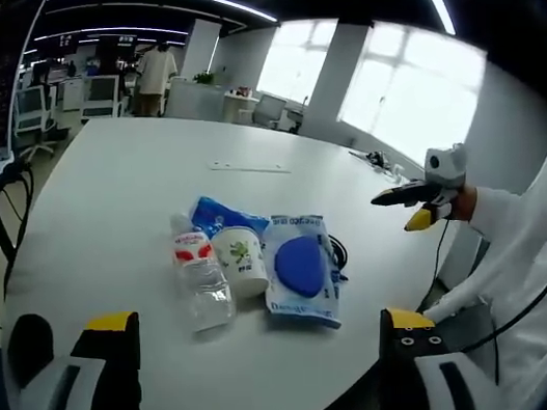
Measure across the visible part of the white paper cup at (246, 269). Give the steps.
Real size ≈ 9.7 cm
Opposite edges: (230, 227), (256, 295)
Size in pixels = √((256 - 230)² + (295 - 227)²) = 73 px
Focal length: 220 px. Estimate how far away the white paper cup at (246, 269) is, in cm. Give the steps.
Distance = focal length × real size / size in pixels = 220 × 9.7 / 73 = 29.2 cm
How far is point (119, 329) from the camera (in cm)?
7.4
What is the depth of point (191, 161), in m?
0.59
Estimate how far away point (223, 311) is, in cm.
23.3
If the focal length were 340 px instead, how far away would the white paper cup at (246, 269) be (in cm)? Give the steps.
Distance = focal length × real size / size in pixels = 340 × 9.7 / 73 = 45.2 cm
